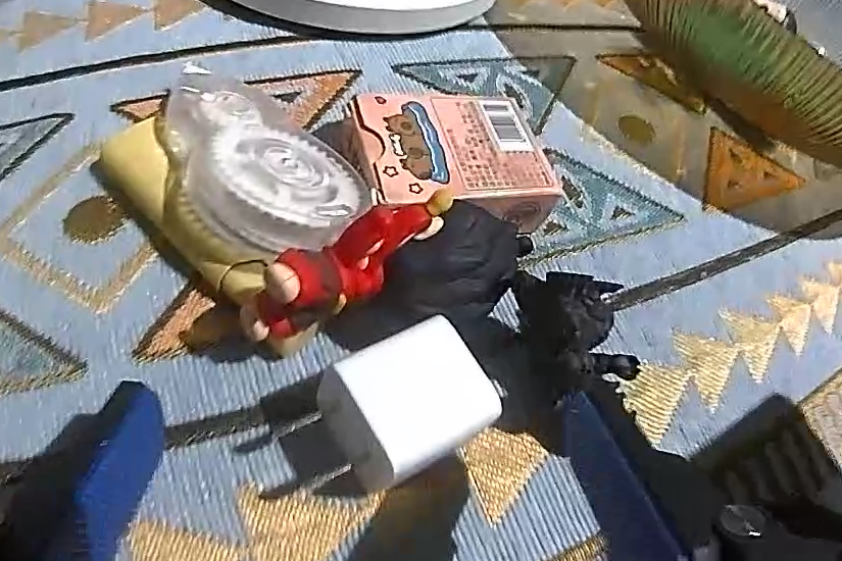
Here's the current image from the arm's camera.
width of the white charger: 3 cm
distance from camera to the black figurine seen at column 567, row 317: 14 cm
